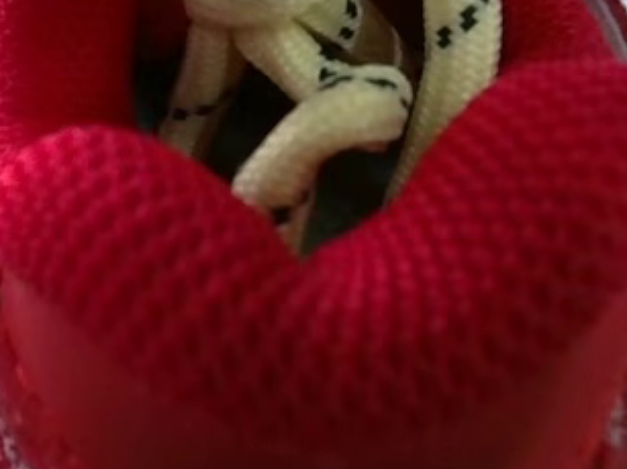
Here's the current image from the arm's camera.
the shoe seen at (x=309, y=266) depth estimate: 5.9 centimeters
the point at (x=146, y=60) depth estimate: 6.4 centimeters
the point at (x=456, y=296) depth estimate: 5.7 centimeters
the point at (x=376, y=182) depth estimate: 6.7 centimeters
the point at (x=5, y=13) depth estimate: 5.8 centimeters
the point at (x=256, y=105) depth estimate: 6.7 centimeters
